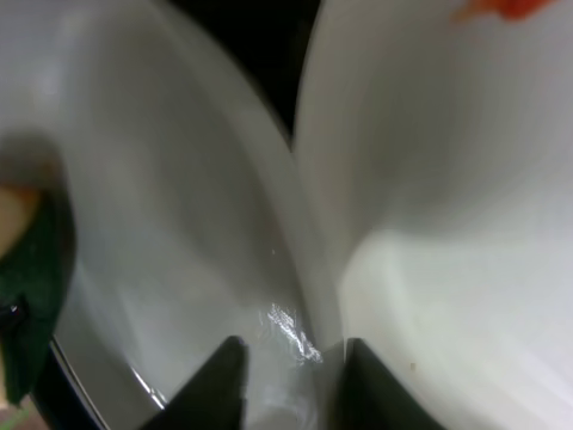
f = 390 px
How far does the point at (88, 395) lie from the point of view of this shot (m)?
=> 0.200 meters
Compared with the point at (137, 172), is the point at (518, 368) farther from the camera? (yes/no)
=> no
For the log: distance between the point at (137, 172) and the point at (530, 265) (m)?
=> 0.132 meters
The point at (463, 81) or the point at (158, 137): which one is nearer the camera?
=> the point at (463, 81)
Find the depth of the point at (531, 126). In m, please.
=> 0.085 meters
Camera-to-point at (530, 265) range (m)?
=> 0.092 meters
